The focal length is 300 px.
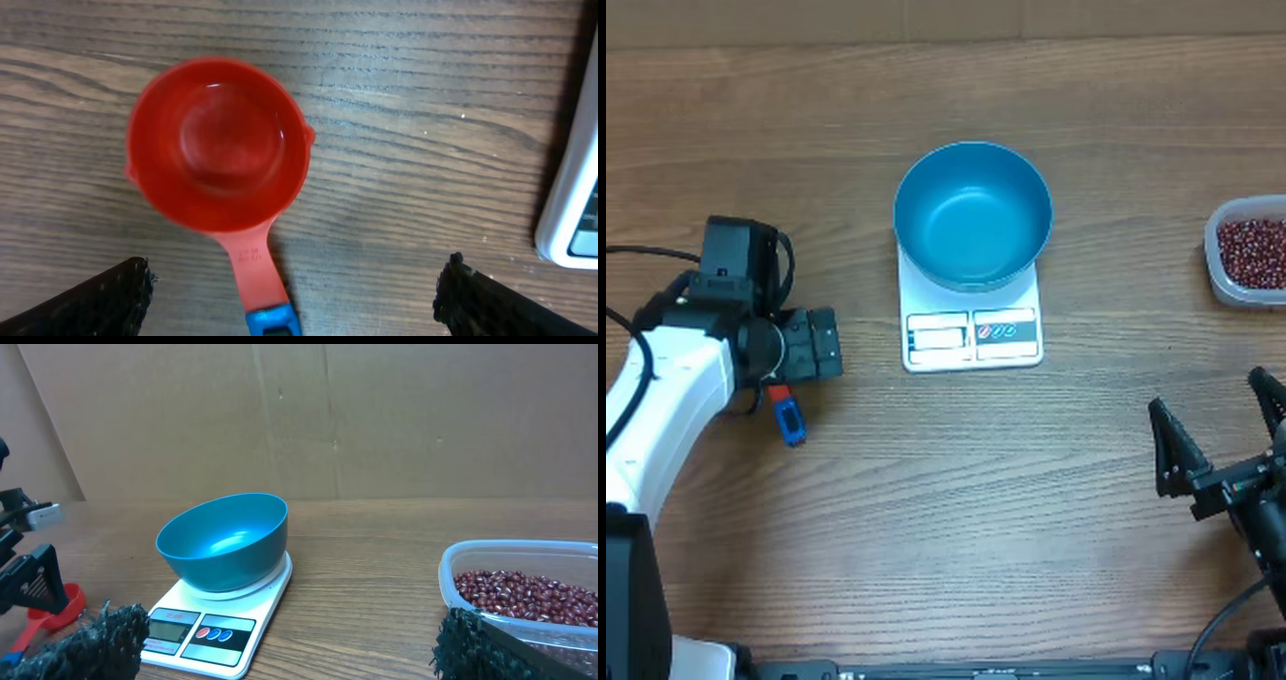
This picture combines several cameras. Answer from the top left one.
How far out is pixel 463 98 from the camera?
141mm

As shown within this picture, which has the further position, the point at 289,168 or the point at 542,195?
the point at 542,195

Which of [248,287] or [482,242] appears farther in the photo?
[482,242]

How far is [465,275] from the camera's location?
8.4 centimetres

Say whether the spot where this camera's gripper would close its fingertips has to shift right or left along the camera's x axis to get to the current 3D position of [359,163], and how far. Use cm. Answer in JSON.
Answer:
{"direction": "right", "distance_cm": 2.9}

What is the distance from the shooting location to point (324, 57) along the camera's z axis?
134 millimetres

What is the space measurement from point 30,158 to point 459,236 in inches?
8.09

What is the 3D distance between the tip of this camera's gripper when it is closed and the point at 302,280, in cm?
6.1

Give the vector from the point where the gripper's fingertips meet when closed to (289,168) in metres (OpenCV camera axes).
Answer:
(-0.004, -0.034, 0.030)

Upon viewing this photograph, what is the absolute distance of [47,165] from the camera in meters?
0.134

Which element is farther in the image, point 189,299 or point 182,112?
point 189,299

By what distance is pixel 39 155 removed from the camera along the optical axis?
134 millimetres

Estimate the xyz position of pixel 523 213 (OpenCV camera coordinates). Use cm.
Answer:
(11.3, 2.3, 15.3)

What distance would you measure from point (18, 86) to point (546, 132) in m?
0.241

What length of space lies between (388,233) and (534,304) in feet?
0.272

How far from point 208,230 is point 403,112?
99 mm

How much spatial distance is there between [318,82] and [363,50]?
24 millimetres

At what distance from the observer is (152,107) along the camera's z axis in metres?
0.108

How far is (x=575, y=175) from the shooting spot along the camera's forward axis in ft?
0.435

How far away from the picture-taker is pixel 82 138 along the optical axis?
133 millimetres

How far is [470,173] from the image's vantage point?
0.483 feet

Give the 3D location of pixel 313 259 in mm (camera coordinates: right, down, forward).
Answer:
(6, 45, 150)

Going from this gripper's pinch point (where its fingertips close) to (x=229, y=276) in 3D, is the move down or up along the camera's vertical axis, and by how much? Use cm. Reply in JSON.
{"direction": "down", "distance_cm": 1.9}

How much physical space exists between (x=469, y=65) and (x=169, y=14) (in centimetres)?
13.4

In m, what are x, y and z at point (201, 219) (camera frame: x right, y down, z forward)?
(-0.038, 0.020, 0.118)
